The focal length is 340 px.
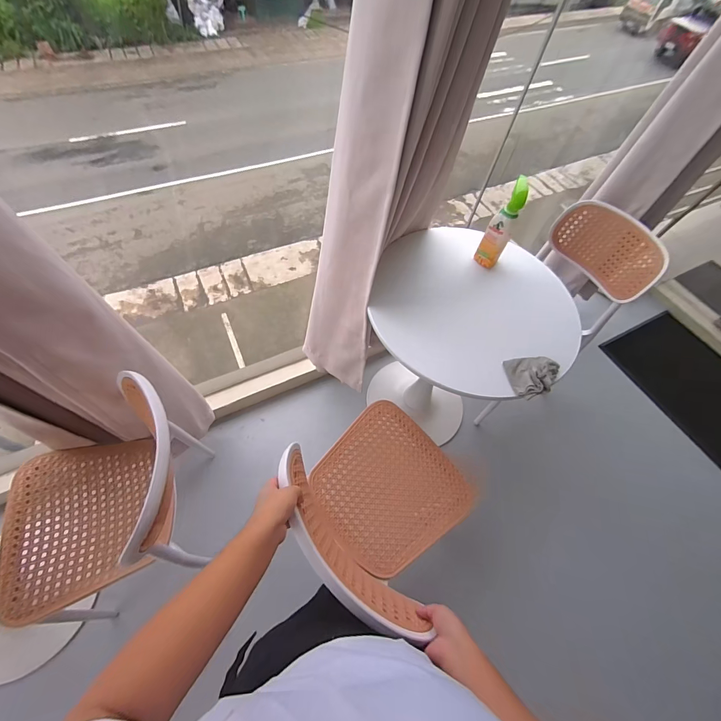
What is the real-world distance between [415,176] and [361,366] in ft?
1.87

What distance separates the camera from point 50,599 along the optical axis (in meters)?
0.70

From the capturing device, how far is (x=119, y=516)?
0.81m

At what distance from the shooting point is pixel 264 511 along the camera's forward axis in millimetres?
433

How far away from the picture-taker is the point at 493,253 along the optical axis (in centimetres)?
93.0

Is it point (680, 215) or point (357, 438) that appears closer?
point (357, 438)

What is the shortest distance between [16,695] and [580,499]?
190.5 cm

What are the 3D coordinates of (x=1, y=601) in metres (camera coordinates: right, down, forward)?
(-0.728, 0.489, 0.688)

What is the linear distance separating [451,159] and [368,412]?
0.65 metres

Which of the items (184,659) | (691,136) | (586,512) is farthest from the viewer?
(586,512)

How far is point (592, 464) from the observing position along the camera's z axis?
4.568ft

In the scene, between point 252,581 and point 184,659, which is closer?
point 184,659

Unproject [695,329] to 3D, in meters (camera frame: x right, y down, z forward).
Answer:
(1.793, -0.164, 1.816)

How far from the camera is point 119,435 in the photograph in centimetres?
84.6

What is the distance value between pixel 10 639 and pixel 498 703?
1.37 meters

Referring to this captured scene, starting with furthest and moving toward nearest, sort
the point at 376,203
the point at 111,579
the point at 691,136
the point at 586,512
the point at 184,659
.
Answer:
1. the point at 586,512
2. the point at 691,136
3. the point at 111,579
4. the point at 376,203
5. the point at 184,659

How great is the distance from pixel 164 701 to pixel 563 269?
1.70 meters

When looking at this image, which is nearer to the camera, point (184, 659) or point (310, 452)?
point (184, 659)

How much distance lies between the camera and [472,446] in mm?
1396

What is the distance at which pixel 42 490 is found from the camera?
0.80m

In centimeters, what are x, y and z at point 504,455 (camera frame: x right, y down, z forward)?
(58.6, 38.7, 138.3)

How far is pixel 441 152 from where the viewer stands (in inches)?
27.71

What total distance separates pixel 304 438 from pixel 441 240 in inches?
35.80
